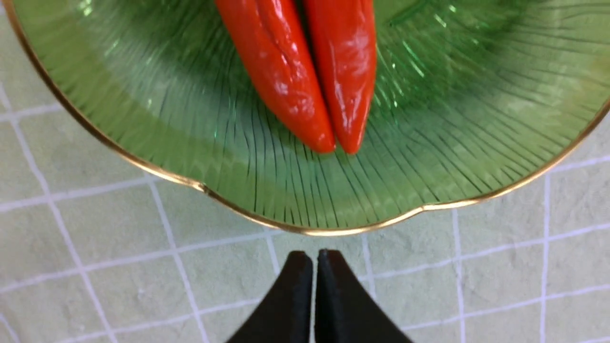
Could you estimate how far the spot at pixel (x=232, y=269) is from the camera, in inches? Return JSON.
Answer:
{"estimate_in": 8.8}
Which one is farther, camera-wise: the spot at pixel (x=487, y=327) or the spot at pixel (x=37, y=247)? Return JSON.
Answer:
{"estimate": "spot at pixel (x=487, y=327)"}
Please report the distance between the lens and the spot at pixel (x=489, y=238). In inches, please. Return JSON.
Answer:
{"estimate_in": 8.9}
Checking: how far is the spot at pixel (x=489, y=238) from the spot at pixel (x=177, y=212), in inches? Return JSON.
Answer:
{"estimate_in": 6.3}
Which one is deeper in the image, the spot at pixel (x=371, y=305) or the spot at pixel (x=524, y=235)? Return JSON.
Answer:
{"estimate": "spot at pixel (x=524, y=235)"}
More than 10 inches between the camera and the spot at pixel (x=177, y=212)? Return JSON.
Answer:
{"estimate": false}
